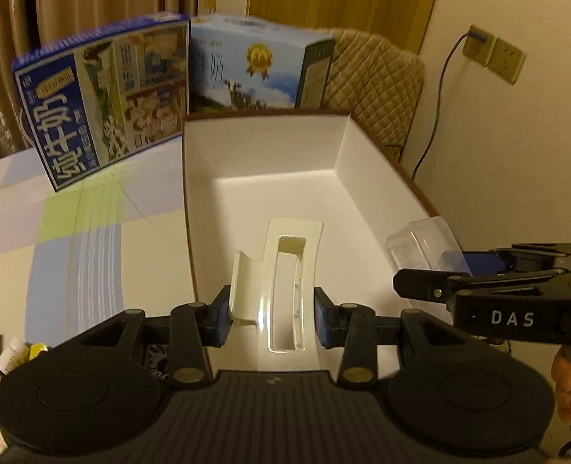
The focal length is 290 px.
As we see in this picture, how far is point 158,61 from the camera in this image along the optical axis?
35.7cm

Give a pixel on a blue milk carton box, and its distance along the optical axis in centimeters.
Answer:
(103,105), 33.9 centimeters

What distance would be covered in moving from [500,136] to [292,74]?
0.526 m

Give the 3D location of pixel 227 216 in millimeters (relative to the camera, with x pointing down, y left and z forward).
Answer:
(-21, 79, 389)

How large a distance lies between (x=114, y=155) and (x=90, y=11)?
1.055 metres

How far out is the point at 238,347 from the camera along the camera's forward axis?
0.901ft

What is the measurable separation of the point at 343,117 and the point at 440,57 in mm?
488

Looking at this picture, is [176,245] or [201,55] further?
[201,55]

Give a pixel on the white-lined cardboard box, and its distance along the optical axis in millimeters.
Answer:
[281, 163], 443 millimeters

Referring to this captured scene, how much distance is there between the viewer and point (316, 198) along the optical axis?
438mm

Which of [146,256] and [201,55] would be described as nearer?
[146,256]

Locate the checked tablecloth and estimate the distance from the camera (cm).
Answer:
(76, 225), 33.7 cm

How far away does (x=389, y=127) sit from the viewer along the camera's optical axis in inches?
28.70

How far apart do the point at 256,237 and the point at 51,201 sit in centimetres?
34.5

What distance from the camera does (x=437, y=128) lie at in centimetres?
69.8

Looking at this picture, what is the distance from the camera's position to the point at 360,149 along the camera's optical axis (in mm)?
397

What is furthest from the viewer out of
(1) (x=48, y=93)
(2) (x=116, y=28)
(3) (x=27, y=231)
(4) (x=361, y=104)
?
(4) (x=361, y=104)

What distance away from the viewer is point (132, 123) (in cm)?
40.2

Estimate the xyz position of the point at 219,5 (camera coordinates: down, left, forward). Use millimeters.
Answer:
(-653, 186, 631)

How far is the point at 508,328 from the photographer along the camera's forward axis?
0.302 feet

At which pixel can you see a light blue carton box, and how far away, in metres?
(258, 73), 0.400 metres
